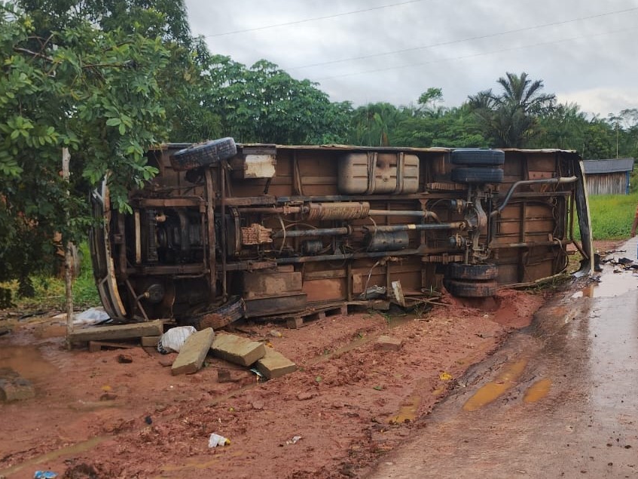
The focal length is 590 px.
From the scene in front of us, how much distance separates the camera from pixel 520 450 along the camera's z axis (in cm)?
437

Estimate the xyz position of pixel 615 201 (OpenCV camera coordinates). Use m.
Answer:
(17.30, -2.20, 34.20)

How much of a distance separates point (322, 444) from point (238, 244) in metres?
4.01

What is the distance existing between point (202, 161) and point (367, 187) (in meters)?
2.82

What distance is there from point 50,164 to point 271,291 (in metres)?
4.10

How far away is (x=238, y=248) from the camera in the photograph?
8.21 meters

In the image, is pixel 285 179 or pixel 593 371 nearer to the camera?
pixel 593 371

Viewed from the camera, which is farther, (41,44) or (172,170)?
(172,170)

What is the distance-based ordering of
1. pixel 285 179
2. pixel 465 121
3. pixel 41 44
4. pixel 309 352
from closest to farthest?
pixel 41 44 → pixel 309 352 → pixel 285 179 → pixel 465 121

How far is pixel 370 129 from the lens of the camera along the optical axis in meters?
35.3

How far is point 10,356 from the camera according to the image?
24.0 feet

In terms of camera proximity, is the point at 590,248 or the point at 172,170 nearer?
the point at 172,170

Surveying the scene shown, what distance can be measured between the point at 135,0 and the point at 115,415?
44.7 ft

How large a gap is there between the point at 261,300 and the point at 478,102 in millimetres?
37349

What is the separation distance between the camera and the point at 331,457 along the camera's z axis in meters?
4.45

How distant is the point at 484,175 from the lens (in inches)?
393

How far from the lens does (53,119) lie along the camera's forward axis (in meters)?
4.89

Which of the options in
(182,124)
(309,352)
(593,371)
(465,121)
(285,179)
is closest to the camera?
(593,371)

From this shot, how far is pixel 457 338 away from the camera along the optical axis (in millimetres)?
8090

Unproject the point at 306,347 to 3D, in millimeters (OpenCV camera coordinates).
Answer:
(-167, 1410, 7701)

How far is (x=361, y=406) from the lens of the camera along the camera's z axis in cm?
555

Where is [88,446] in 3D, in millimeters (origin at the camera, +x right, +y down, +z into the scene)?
(-1860, 1666, 4765)

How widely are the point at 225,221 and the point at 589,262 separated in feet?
25.2
